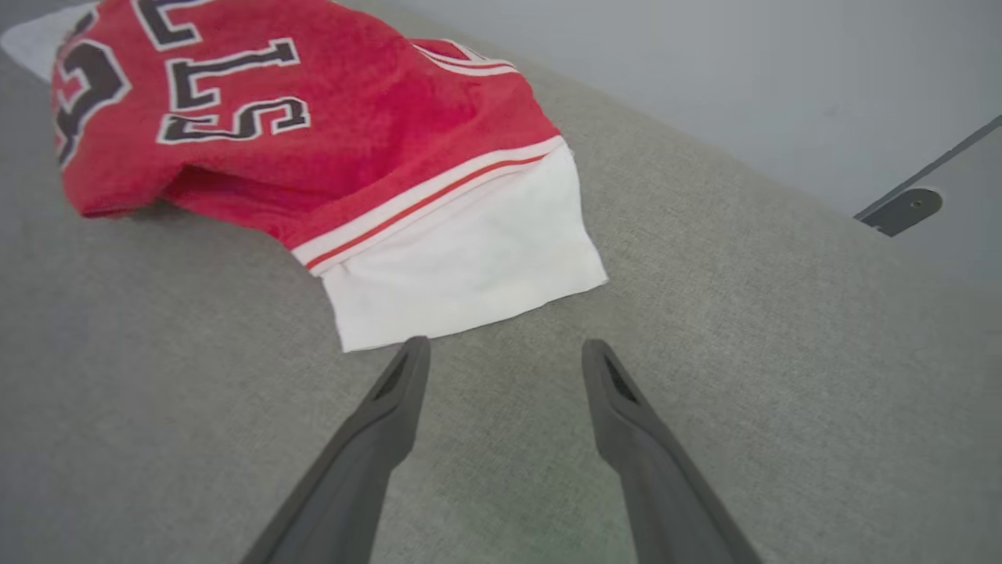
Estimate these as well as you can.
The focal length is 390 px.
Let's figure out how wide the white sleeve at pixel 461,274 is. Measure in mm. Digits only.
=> 68
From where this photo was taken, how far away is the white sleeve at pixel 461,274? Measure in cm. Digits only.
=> 19.9
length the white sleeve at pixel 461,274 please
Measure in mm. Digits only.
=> 140
